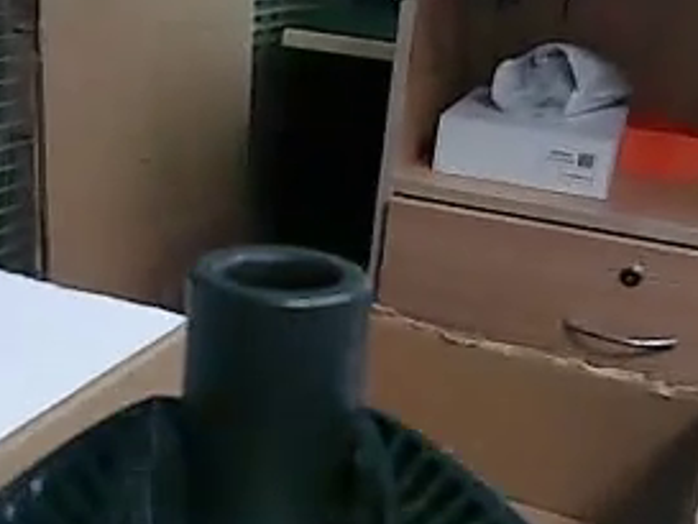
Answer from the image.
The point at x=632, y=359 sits 1.16 meters from the camera.
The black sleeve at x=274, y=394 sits 0.12 meters from the camera.
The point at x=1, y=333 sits 0.45 meters from the camera.
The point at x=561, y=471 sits 0.35 meters from the camera.
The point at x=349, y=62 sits 1.71 meters from the camera.
